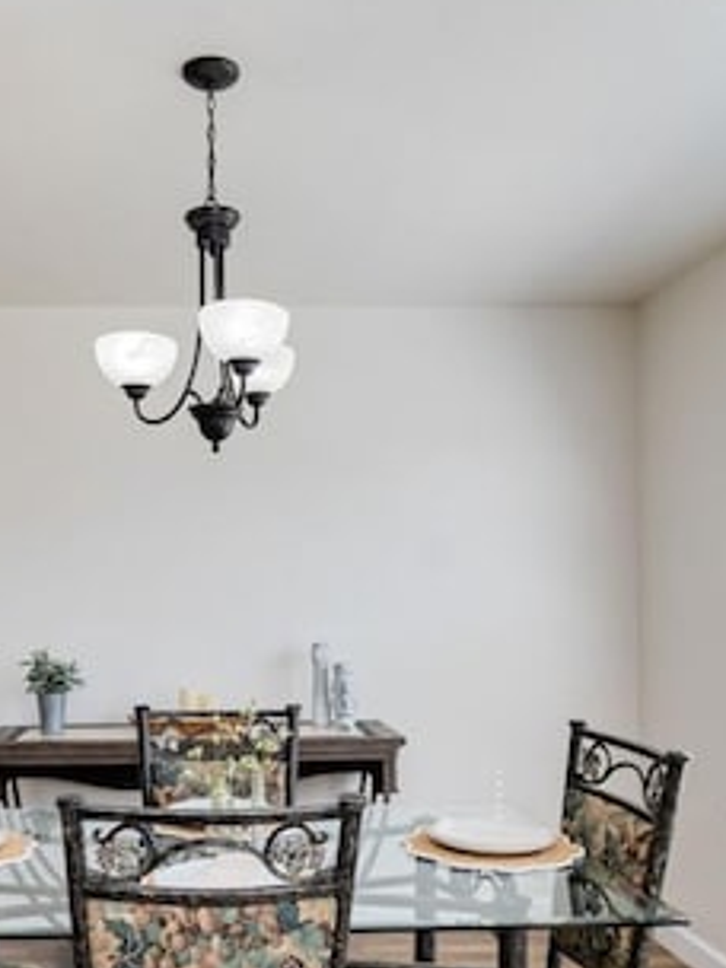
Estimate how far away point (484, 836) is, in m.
2.172
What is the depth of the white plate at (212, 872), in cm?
193.2
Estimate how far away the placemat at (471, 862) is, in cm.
209.8
